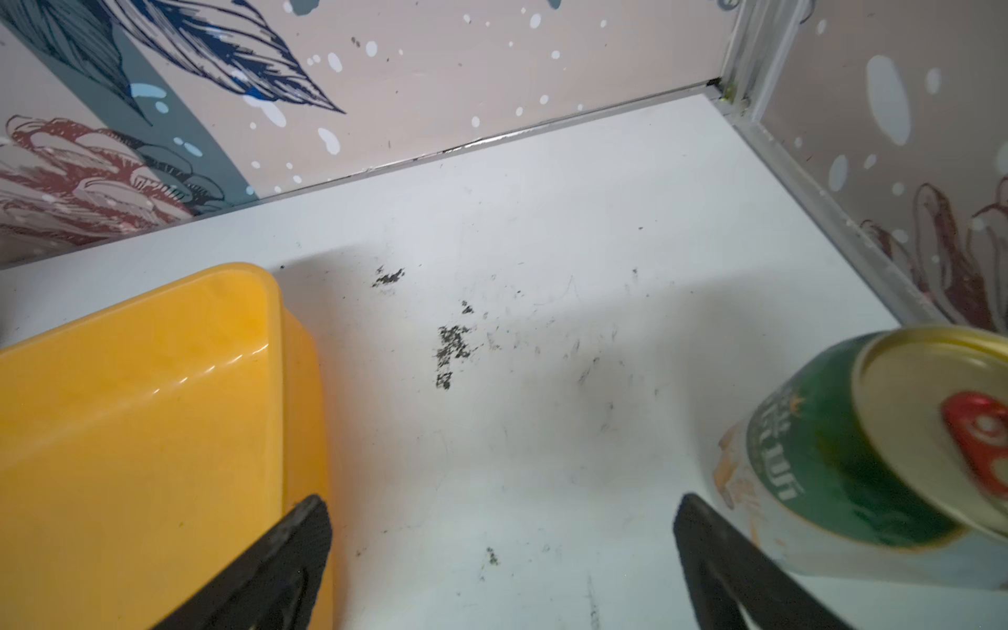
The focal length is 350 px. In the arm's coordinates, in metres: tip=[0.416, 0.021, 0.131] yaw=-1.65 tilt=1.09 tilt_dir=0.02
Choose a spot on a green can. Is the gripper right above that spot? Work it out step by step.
Green can: pixel (873, 436)
Going straight down, the gripper lands at: (540, 546)
Error right in the picture ≈ 0.097 m
Error up in the picture ≈ 0.016 m
Picture right, in the arm's axes = (cos(yaw), sin(yaw)) = (cos(-1.65), sin(-1.65)) = (-0.079, -0.997)
Picture up, in the arm's axes = (-sin(yaw), cos(yaw)) = (0.997, -0.079)
Move = error right * picture right + error up * picture up = 0.097 * (-0.079, -0.997) + 0.016 * (0.997, -0.079) = (0.008, -0.098) m
New position = tip + move = (0.416, 0.021) + (0.008, -0.098) = (0.424, -0.077) m
Distance to move = sqrt(0.008^2 + (-0.098)^2) = 0.098 m
Lined up (within 0.02 m)? 0.098 >= 0.02, so no
